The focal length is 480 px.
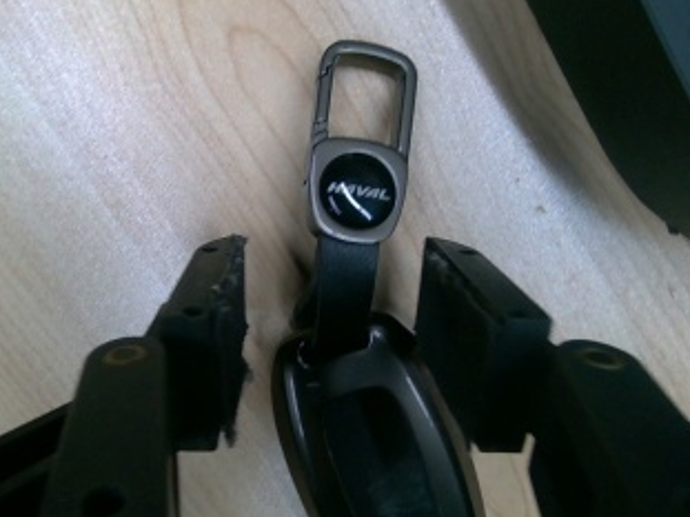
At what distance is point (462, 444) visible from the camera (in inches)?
3.66

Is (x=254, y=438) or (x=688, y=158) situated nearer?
(x=688, y=158)

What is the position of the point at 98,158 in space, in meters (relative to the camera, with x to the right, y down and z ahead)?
(-0.056, -0.023, 0.104)

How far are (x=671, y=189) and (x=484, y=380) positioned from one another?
0.210 feet

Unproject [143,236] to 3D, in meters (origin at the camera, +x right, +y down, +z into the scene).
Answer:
(-0.048, -0.005, 0.109)

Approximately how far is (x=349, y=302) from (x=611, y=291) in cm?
6.9

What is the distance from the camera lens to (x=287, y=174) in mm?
110

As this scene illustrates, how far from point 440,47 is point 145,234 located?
0.079 metres

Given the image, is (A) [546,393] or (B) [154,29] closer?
(A) [546,393]

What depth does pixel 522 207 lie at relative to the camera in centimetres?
11.9

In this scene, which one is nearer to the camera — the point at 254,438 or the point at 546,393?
the point at 546,393

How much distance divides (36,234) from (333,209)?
0.232ft

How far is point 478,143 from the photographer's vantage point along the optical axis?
11.5 centimetres

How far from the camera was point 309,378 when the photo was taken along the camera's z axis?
10.3cm

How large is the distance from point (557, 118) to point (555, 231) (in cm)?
2.6

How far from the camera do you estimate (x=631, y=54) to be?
0.090 m

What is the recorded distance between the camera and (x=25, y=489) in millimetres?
56

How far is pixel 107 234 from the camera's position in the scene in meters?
0.108

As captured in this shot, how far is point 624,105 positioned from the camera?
10.0 cm

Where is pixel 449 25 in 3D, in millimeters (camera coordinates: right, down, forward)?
(23, -51, 108)

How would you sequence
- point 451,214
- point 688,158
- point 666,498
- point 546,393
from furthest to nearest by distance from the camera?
point 451,214 > point 688,158 > point 546,393 > point 666,498

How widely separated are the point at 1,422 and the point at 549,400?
0.125 metres

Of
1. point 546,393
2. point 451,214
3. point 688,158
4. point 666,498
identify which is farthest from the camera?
point 451,214
